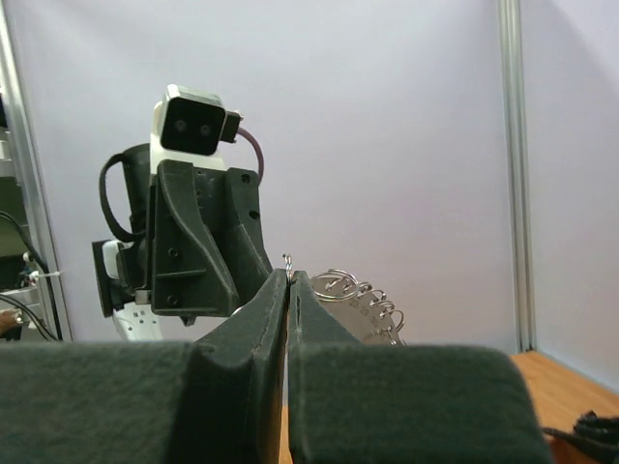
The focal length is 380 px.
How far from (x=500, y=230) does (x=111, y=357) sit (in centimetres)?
98.7

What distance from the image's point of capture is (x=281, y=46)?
768mm

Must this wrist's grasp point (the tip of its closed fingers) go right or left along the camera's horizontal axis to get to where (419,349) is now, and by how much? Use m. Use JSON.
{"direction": "right", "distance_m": 0.016}

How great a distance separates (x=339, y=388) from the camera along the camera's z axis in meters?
0.031

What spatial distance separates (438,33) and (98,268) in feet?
2.692

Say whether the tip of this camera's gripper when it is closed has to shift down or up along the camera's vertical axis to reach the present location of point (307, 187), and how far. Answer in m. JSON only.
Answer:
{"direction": "up", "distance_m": 0.110}

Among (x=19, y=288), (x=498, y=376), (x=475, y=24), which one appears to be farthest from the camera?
(x=475, y=24)

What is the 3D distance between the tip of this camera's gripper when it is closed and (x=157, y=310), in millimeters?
121

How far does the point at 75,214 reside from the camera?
72.9 cm

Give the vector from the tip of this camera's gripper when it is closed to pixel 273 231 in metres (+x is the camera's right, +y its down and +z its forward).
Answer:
(-0.064, -0.015, 0.654)

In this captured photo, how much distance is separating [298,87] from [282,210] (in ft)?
0.845

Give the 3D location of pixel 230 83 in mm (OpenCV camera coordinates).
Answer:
(-153, -295, 758)

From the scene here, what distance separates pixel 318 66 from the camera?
0.784 m

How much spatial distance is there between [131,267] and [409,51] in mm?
739

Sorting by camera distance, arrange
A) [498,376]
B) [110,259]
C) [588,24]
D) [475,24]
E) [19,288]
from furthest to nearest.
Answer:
[475,24] → [19,288] → [588,24] → [110,259] → [498,376]

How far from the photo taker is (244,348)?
0.246 feet

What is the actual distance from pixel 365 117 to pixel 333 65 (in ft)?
0.418

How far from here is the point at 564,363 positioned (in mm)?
805

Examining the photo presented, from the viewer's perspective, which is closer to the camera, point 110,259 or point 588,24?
point 110,259

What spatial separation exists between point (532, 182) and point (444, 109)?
0.850 ft

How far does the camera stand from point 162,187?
233 millimetres

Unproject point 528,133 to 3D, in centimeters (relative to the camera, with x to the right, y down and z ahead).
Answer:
(49.9, -21.5, 83.9)

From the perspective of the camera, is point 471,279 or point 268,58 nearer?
point 268,58

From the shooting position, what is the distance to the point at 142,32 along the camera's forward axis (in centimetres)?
71.7

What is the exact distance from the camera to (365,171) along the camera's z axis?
824 mm

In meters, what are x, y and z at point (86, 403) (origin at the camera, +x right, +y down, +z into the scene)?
(-0.018, 0.014, 0.030)

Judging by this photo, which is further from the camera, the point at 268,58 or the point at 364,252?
the point at 364,252
